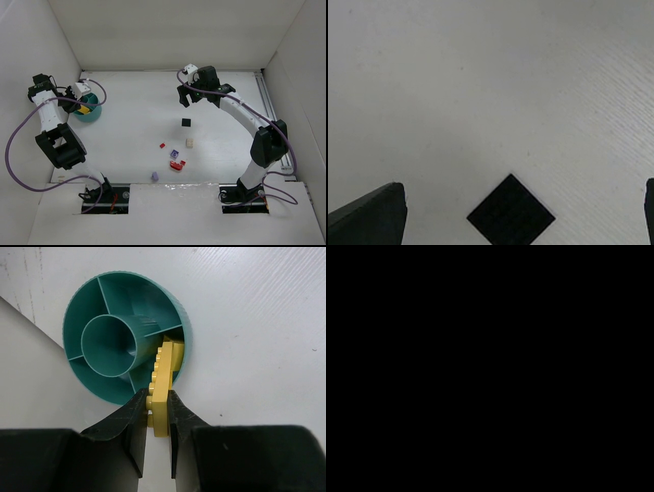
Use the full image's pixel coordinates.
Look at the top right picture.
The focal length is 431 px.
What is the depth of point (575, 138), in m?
0.321
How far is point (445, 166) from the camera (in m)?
0.323
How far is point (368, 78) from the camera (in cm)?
32.5
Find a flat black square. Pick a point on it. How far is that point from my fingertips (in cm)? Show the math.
Where the fingertips would meet: pixel (524, 191), depth ≈ 14.9 cm
Flat black square: pixel (510, 216), depth ≈ 32.0 cm
Forward = object depth - fingertip depth = 32.0 - 14.9 = 17.1 cm
Right of the fingertips ≈ -1.6 cm
Down from the fingertips ≈ 4.0 cm
Distance = √(forward² + right² + down²) = √(17.1² + (-1.6)² + 4.0²) = 17.6 cm
